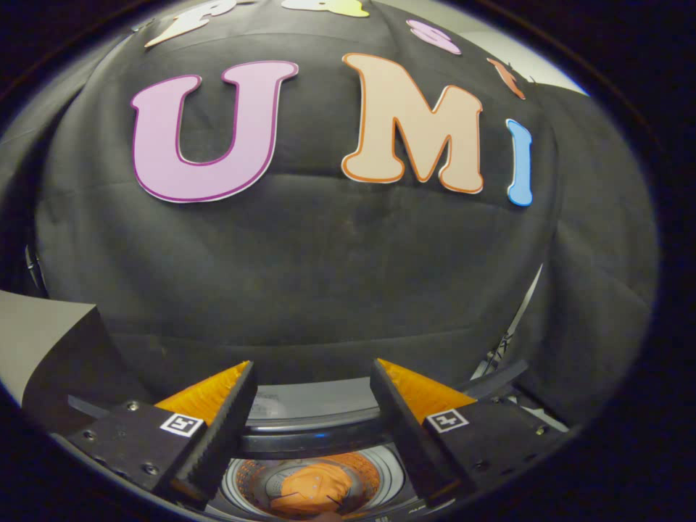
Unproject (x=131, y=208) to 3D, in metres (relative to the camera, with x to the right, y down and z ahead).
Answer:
(-0.386, -0.119, 0.288)

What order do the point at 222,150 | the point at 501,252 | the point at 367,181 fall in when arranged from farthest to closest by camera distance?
the point at 501,252 → the point at 367,181 → the point at 222,150

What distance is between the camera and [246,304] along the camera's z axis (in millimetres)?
431

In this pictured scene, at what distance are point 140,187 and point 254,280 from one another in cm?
30.9

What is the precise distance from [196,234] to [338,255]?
10.71 inches

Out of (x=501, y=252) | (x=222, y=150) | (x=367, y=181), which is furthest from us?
(x=501, y=252)

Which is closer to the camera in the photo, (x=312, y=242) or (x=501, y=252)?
(x=312, y=242)

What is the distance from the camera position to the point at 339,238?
451 millimetres

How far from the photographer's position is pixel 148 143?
0.26 metres

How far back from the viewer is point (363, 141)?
0.39 metres

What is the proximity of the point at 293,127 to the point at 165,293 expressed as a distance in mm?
432

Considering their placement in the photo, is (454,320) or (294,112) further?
(454,320)

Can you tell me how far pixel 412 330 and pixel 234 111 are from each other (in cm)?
71.2

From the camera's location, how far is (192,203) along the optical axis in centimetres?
33.6

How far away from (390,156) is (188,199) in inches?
14.98

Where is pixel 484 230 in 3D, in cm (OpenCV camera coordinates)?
(38.5, -10.1, 58.3)

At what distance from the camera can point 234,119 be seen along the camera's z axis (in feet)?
0.98

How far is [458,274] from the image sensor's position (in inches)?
23.64

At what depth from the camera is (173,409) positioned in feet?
0.20

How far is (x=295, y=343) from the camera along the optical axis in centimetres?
50.5

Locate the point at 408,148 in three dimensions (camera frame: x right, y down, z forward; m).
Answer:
(0.128, -0.256, 0.419)

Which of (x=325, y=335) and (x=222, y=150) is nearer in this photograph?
(x=222, y=150)

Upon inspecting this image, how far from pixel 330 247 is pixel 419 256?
214 mm
